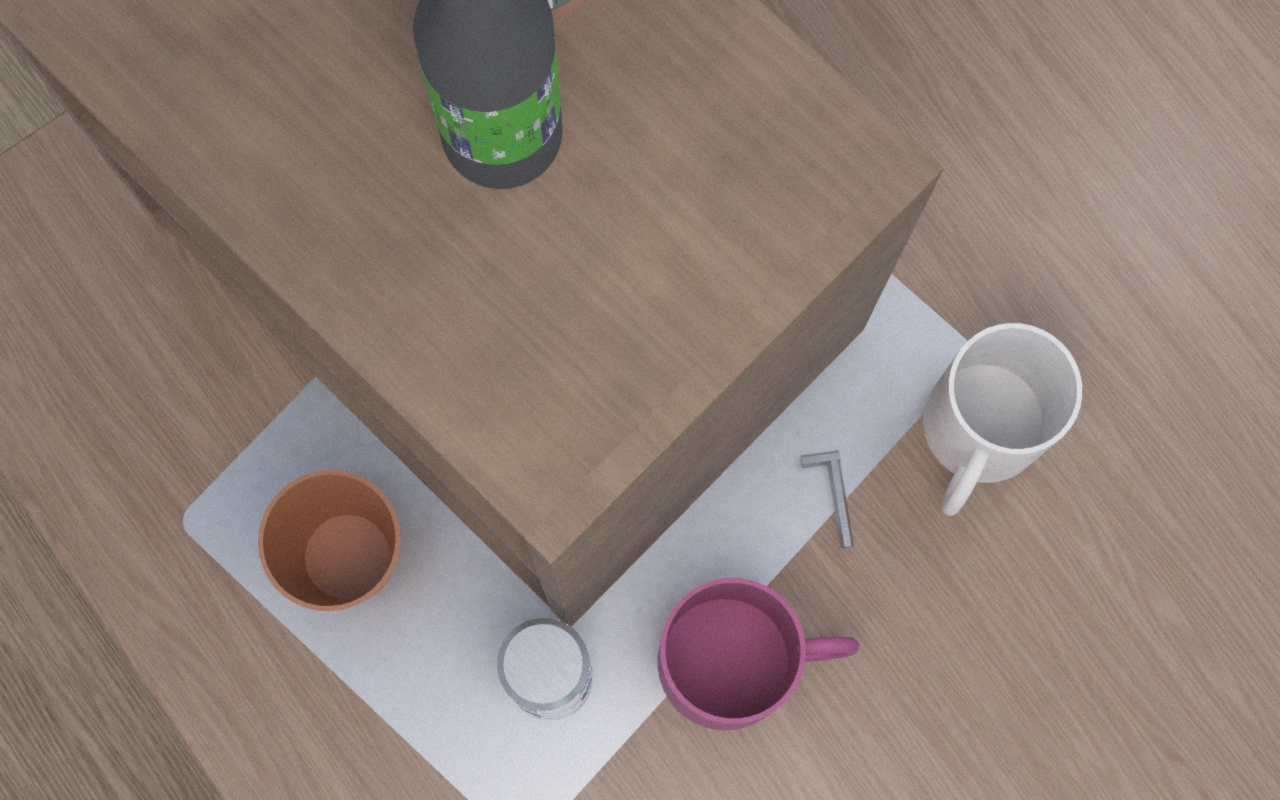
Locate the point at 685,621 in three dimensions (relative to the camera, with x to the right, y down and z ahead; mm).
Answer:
(29, 141, 1333)

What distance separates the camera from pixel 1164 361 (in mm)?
1374

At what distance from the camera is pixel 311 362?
135.0cm

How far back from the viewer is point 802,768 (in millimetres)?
1321

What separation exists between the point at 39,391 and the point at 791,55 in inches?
23.21

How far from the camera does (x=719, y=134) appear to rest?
1.03 meters

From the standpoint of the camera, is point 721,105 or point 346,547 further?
point 346,547

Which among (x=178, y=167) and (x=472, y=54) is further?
(x=178, y=167)

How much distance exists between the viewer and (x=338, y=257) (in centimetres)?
101.9

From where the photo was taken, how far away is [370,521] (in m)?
1.34

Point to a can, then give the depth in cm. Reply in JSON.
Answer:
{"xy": [545, 668], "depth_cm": 119.8}

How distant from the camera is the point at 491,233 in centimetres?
102.2

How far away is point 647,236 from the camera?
102.3 cm

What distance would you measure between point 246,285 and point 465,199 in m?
0.21

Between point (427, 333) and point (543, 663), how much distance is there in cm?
26.5

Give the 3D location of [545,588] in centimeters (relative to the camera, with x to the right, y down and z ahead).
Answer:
(-5.4, 10.7, 119.1)

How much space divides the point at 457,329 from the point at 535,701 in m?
0.28

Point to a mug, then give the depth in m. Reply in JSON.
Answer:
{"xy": [736, 653], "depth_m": 1.330}

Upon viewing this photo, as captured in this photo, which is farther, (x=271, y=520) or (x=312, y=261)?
(x=271, y=520)
